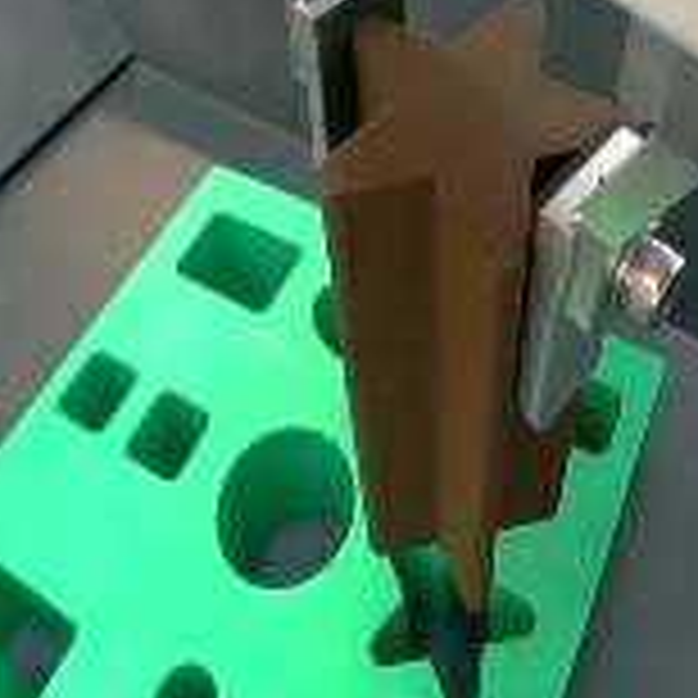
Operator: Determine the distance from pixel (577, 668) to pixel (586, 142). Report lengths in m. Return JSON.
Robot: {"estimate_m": 0.199}
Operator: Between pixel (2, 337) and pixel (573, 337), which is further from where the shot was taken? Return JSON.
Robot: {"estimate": "pixel (2, 337)"}
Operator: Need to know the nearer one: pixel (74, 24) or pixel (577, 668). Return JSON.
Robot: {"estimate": "pixel (577, 668)"}
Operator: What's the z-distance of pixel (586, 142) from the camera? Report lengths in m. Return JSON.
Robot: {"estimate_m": 0.121}
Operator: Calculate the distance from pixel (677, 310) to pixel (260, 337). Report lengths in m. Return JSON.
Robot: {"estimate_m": 0.205}
